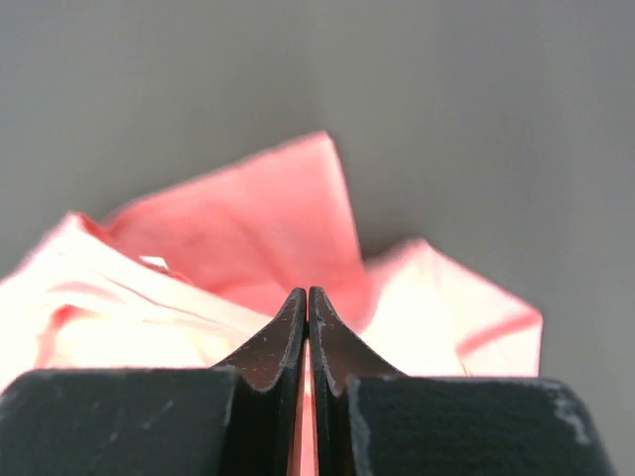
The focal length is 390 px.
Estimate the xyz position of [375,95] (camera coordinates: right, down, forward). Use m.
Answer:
(0.043, -0.108, 0.286)

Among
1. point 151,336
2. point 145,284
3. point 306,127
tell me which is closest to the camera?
point 145,284

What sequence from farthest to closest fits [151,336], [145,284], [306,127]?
1. [306,127]
2. [151,336]
3. [145,284]

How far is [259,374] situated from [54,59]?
38.2 cm

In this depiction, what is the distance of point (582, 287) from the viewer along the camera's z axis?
26.6cm

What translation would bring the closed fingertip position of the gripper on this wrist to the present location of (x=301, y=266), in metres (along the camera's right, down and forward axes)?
(-0.009, -0.001, 0.149)

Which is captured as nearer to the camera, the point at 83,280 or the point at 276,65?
the point at 83,280

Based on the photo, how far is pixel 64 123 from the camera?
0.330 m

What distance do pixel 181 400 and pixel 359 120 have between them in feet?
0.918

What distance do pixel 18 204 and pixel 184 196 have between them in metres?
0.160

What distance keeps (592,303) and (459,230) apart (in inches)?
4.04

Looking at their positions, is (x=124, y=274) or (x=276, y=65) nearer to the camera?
(x=124, y=274)

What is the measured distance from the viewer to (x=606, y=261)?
0.865ft

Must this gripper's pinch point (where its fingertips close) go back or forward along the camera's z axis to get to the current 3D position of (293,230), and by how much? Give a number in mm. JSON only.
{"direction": "forward", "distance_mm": 150}

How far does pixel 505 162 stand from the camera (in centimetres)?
27.3

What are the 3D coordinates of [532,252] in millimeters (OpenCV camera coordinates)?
(151, 8, 271)

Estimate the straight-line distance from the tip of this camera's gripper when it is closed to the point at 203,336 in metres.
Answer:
0.134

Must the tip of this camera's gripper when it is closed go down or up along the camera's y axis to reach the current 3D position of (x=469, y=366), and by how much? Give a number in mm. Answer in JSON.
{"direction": "down", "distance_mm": 69}

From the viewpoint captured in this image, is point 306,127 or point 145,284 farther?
point 306,127

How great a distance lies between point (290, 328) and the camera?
0.327 ft

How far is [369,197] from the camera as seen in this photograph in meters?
0.289

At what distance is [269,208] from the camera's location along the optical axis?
0.988 ft

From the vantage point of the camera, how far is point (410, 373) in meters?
0.283

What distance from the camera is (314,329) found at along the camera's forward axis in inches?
3.93

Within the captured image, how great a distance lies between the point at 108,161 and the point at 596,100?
372 millimetres

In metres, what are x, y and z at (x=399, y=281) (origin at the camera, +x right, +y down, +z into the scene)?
(0.060, 0.029, 0.285)

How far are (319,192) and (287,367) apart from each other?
227 millimetres
